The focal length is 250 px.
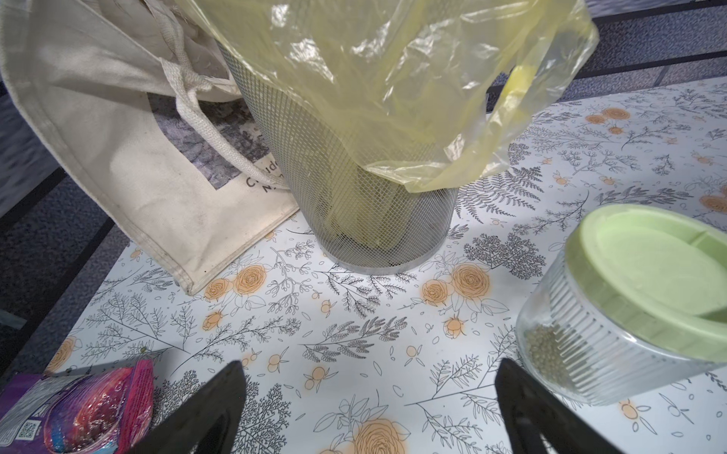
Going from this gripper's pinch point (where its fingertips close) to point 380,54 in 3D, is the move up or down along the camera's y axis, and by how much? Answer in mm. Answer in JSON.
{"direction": "up", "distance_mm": 115}

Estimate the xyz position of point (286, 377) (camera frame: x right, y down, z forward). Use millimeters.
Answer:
(-77, 135, 241)

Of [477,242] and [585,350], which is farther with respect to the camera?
[477,242]

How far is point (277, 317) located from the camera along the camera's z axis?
0.280 metres

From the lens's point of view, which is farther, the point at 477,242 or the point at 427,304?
the point at 477,242

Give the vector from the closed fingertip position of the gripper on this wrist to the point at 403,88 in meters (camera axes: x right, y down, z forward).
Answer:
(0.016, -0.108, 0.020)

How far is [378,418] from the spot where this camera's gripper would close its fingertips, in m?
0.155

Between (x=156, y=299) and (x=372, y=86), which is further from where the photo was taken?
(x=156, y=299)

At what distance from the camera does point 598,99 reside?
18.96 inches

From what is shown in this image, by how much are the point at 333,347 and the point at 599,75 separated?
0.685 m

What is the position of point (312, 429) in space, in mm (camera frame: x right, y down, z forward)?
(-46, 160, 213)

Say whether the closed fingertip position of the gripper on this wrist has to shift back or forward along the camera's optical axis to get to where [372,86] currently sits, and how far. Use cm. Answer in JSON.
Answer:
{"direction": "forward", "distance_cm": 2.1}

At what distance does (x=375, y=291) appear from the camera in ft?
0.941

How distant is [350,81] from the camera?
0.380 feet

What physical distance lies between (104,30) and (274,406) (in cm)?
29.4

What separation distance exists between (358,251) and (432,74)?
0.594 feet

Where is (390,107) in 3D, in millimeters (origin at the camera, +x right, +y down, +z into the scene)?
(11, -54, 125)

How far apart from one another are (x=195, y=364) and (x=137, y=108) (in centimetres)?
24.4

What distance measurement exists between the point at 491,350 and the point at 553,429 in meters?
0.192

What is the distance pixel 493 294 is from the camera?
26.9 cm

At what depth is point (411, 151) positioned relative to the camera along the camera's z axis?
0.151 m

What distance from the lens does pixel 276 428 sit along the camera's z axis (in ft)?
0.710

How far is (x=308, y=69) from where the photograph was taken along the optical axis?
11.6 centimetres

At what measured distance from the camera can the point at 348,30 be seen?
3.92 inches

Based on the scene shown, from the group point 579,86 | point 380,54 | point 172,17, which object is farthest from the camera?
point 579,86

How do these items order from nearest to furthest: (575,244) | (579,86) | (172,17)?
1. (575,244)
2. (172,17)
3. (579,86)

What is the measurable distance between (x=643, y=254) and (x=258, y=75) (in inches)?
8.57
